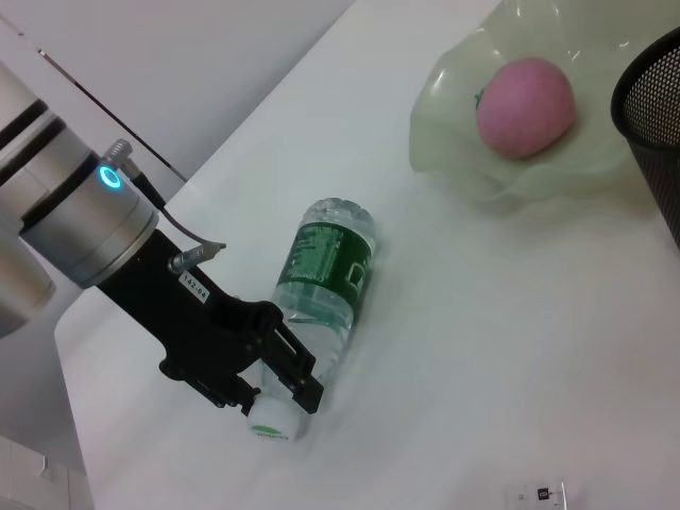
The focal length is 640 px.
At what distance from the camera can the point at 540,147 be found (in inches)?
17.19

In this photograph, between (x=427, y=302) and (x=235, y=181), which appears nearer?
(x=427, y=302)

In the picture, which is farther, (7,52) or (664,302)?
(7,52)

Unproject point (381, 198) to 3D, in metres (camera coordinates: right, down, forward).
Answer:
(0.030, -0.049, 0.542)

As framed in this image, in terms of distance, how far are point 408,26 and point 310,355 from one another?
1.510ft

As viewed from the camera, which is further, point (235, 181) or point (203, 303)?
point (235, 181)

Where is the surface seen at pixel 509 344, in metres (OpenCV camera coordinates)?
(0.094, 0.051, 0.373)

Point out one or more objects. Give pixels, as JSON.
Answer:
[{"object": "clear bottle", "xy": [324, 277]}]

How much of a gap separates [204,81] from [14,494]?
1.143m

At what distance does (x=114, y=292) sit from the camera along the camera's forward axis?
343mm

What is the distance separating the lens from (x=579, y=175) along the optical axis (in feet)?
1.147

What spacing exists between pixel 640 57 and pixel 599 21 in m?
0.194

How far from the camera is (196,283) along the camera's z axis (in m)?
0.358

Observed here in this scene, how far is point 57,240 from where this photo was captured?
31.6 cm

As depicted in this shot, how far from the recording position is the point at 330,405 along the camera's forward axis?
42.9cm

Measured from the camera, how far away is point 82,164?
12.56 inches

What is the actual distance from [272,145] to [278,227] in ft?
0.535

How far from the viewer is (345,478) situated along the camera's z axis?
38.5 centimetres
